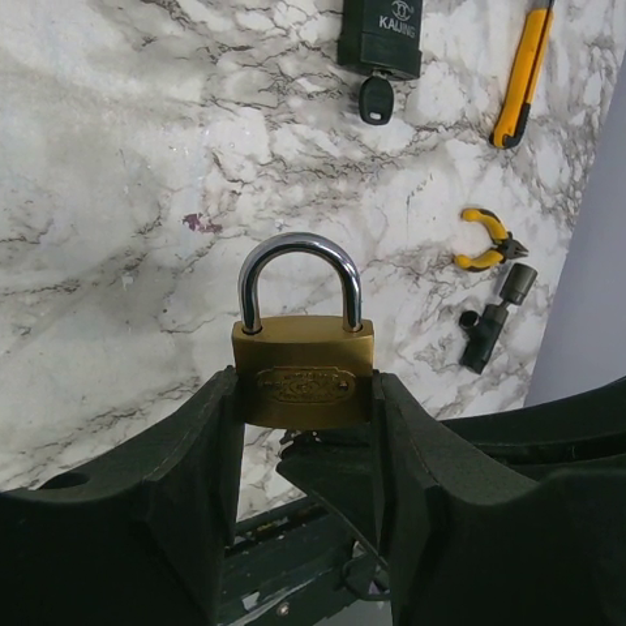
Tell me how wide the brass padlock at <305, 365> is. Around 1.4 in.
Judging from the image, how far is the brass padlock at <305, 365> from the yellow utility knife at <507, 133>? Around 16.1 in.
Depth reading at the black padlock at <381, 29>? Around 11.7 in.
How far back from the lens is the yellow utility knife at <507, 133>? Around 18.1 in.
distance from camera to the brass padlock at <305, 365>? Around 5.3 in.
